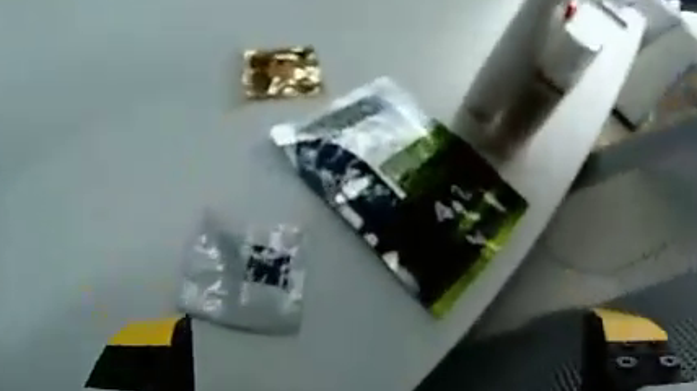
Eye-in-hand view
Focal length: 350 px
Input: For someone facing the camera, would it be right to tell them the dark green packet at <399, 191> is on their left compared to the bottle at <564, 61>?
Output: no
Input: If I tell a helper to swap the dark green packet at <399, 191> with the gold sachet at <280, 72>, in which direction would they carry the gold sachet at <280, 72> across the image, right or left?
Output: right
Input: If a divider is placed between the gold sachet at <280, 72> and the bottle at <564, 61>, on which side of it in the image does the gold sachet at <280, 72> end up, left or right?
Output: left
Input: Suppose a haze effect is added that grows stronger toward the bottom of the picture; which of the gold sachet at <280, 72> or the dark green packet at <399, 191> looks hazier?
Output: the dark green packet
